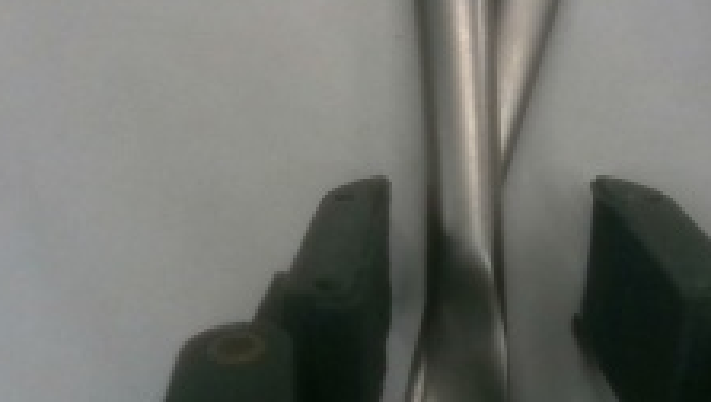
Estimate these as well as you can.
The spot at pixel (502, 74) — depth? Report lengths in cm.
Roughly 11.3 cm.
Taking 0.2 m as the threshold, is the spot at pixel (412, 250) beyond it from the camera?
No.
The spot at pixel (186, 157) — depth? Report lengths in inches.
Around 4.9 in.
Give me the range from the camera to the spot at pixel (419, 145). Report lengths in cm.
I'd estimate 11.6 cm.
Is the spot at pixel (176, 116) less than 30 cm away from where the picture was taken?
Yes.
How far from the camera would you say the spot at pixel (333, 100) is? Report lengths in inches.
It's 4.7 in away.
